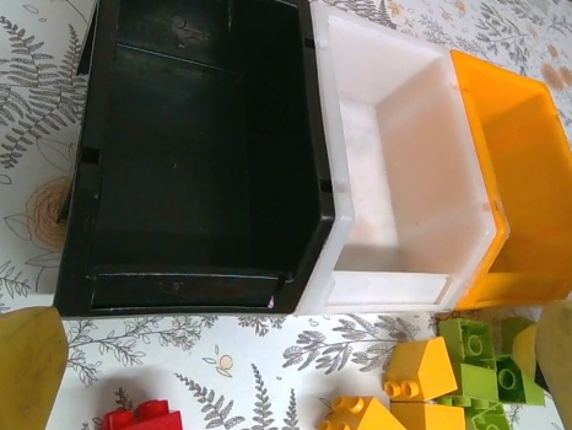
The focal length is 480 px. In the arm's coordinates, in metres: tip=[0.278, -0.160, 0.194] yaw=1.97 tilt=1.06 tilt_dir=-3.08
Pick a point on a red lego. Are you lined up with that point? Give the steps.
Red lego: pixel (147, 425)
Where the gripper would land if lowered straight down: (111, 382)
Offset right in the picture ≈ 0.012 m
Offset up in the picture ≈ -0.018 m
Picture right, in the arm's axes = (cos(yaw), sin(yaw)) = (cos(1.97), sin(1.97)) = (-0.389, 0.921)
Picture up, in the arm's axes = (-sin(yaw), cos(yaw)) = (-0.921, -0.389)
Move = offset right * picture right + offset up * picture up = 0.012 * (-0.389, 0.921) + (-0.018) * (-0.921, -0.389) = (0.012, 0.018) m
Target = tip + move = (0.278, -0.160) + (0.012, 0.018) = (0.290, -0.142) m
Length of the move = sqrt(0.012^2 + 0.018^2) = 0.022 m
Lined up (within 0.02 m)? 0.022 >= 0.02, so no
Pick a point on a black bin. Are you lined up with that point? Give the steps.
Black bin: pixel (203, 208)
Where the gripper would land if lowered straight down: (111, 382)
Offset right in the picture ≈ 0.036 m
Offset up in the picture ≈ 0.096 m
Picture right, in the arm's axes = (cos(yaw), sin(yaw)) = (cos(1.97), sin(1.97)) = (-0.389, 0.921)
Picture up, in the arm's axes = (-sin(yaw), cos(yaw)) = (-0.921, -0.389)
Move = offset right * picture right + offset up * picture up = 0.036 * (-0.389, 0.921) + 0.096 * (-0.921, -0.389) = (-0.102, -0.004) m
Target = tip + move = (0.278, -0.160) + (-0.102, -0.004) = (0.176, -0.164) m
Length of the move = sqrt((-0.102)^2 + (-0.004)^2) = 0.102 m
Lined up (within 0.02 m)? 0.102 >= 0.02, so no
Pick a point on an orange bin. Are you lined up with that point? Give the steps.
Orange bin: pixel (549, 238)
Where the gripper would land if lowered straight down: (111, 382)
Offset right in the picture ≈ 0.313 m
Offset up in the picture ≈ 0.109 m
Picture right, in the arm's axes = (cos(yaw), sin(yaw)) = (cos(1.97), sin(1.97)) = (-0.389, 0.921)
Picture up, in the arm's axes = (-sin(yaw), cos(yaw)) = (-0.921, -0.389)
Move = offset right * picture right + offset up * picture up = 0.313 * (-0.389, 0.921) + 0.109 * (-0.921, -0.389) = (-0.222, 0.246) m
Target = tip + move = (0.278, -0.160) + (-0.222, 0.246) = (0.056, 0.086) m
Length of the move = sqrt((-0.222)^2 + 0.246^2) = 0.331 m
Lined up (within 0.02 m)? 0.331 >= 0.02, so no
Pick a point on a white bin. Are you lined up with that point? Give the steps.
White bin: pixel (413, 235)
Where the gripper would land if lowered straight down: (111, 382)
Offset right in the picture ≈ 0.189 m
Offset up in the picture ≈ 0.100 m
Picture right, in the arm's axes = (cos(yaw), sin(yaw)) = (cos(1.97), sin(1.97)) = (-0.389, 0.921)
Picture up, in the arm's axes = (-sin(yaw), cos(yaw)) = (-0.921, -0.389)
Move = offset right * picture right + offset up * picture up = 0.189 * (-0.389, 0.921) + 0.100 * (-0.921, -0.389) = (-0.166, 0.135) m
Target = tip + move = (0.278, -0.160) + (-0.166, 0.135) = (0.112, -0.025) m
Length of the move = sqrt((-0.166)^2 + 0.135^2) = 0.214 m
Lined up (within 0.02 m)? 0.214 >= 0.02, so no
